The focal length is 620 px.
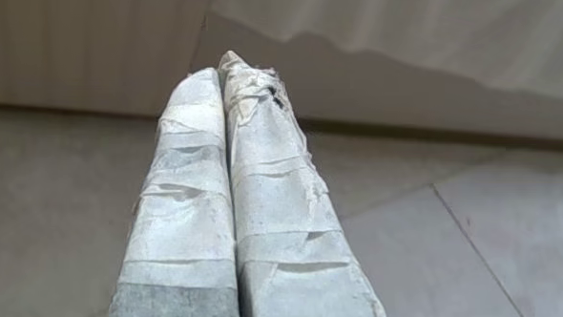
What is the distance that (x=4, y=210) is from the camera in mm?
729

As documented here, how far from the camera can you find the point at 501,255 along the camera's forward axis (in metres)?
0.929

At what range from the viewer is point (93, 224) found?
0.757 m

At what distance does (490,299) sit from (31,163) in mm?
639

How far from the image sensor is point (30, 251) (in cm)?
71.6

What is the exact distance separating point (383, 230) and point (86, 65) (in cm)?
46.1

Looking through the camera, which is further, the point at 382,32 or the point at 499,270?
the point at 499,270

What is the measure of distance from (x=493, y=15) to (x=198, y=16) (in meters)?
0.322

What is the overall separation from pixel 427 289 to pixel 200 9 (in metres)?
0.486

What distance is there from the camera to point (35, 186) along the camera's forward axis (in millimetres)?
756

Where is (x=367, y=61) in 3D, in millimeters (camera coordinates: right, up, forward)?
(101, 119, 767)

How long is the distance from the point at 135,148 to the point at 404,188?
391mm

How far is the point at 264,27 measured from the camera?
66.8cm

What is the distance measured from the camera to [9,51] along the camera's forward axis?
65.7cm

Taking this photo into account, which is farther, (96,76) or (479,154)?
(479,154)

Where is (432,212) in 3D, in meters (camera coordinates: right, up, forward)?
(0.209, -0.075, 0.927)

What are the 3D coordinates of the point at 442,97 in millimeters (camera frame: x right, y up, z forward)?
(209, 82, 860)

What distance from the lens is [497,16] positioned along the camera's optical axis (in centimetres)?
70.7

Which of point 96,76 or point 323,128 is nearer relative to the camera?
point 96,76

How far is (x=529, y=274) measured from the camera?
3.040 feet

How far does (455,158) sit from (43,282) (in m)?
0.626
